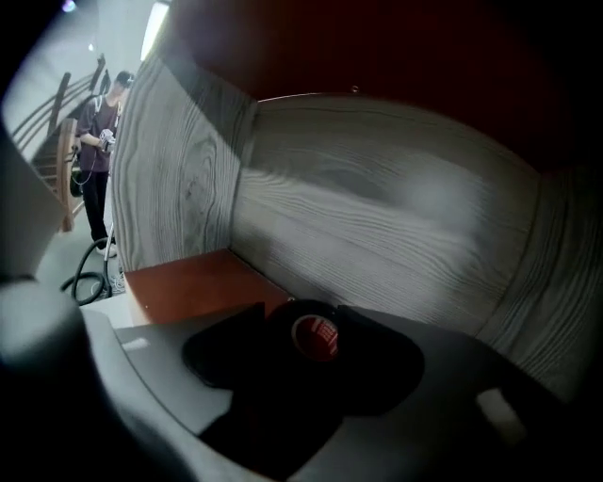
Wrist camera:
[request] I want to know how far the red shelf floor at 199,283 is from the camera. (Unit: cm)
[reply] The scene depth at the red shelf floor at 199,283 is 12.1 cm.
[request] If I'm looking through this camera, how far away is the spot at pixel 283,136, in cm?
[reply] From the viewpoint of this photo, the spot at pixel 283,136 is 12.6 cm away.
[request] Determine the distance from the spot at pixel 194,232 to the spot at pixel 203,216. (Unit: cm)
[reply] In the real scene, the spot at pixel 194,232 and the spot at pixel 203,216 are separated by 2.2 cm, point to point.
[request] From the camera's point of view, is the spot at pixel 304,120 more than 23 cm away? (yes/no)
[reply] No.
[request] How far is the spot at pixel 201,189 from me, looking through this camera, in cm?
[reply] The spot at pixel 201,189 is at a depth of 13.1 cm.
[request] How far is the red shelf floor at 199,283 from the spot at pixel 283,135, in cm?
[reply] The distance of the red shelf floor at 199,283 from the spot at pixel 283,135 is about 17.2 cm.
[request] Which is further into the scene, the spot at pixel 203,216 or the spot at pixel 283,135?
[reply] Of the spot at pixel 203,216 and the spot at pixel 283,135, the more distant from the viewpoint is the spot at pixel 203,216.
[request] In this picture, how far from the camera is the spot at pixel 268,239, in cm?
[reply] The range from the camera to the spot at pixel 268,239 is 15.5 cm.
